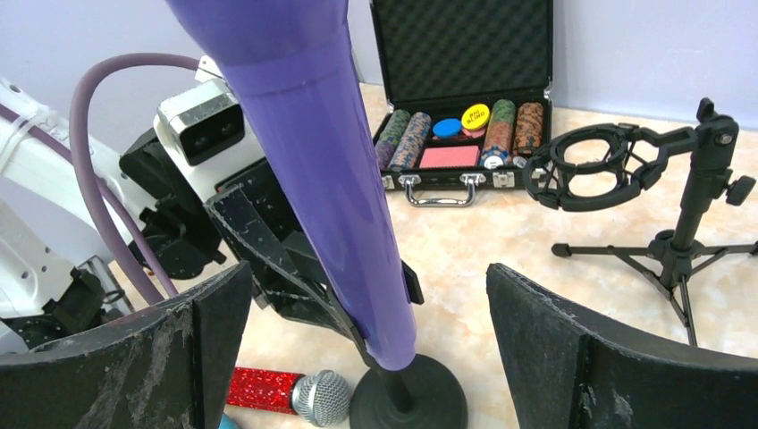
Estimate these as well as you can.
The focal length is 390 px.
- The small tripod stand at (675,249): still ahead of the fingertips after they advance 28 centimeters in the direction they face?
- No.
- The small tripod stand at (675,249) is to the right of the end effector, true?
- Yes.
